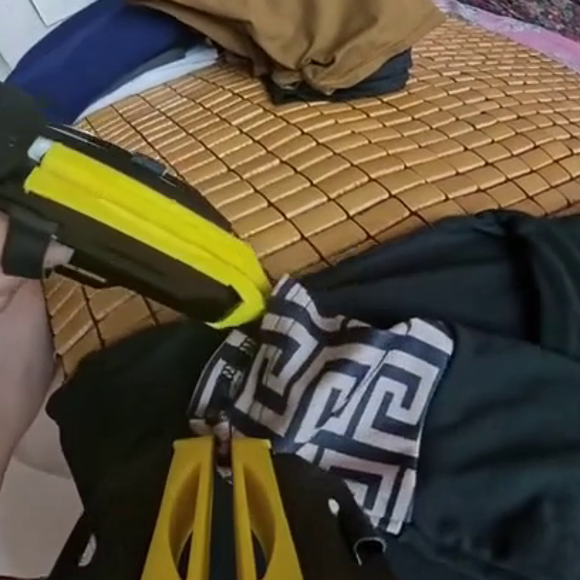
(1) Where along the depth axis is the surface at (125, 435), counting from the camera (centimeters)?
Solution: Around 19.4 centimeters
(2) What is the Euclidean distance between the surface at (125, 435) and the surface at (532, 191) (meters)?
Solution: Around 0.357 meters
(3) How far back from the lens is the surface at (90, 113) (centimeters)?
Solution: Around 49.7 centimeters
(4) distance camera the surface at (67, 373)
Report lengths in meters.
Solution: Around 0.238 meters
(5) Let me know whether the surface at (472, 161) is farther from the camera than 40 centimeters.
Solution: No
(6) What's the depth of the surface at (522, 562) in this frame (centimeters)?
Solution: Around 13.8 centimeters
